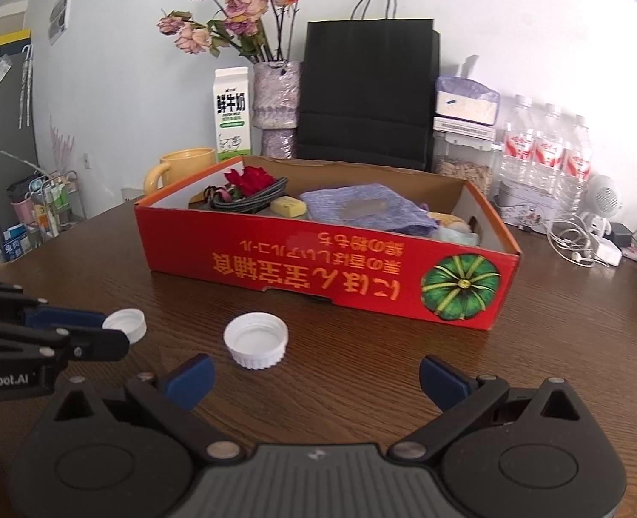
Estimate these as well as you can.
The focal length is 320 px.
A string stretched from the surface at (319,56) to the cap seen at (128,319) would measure 565 millimeters.
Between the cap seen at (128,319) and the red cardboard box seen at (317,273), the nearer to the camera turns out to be the cap.
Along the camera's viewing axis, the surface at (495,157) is 448 millimeters out.
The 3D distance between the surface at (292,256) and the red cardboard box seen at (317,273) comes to 23 millimeters.
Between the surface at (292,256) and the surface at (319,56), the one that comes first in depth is the surface at (292,256).
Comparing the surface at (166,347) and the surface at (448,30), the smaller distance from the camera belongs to the surface at (166,347).
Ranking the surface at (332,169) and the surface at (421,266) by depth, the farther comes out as the surface at (332,169).
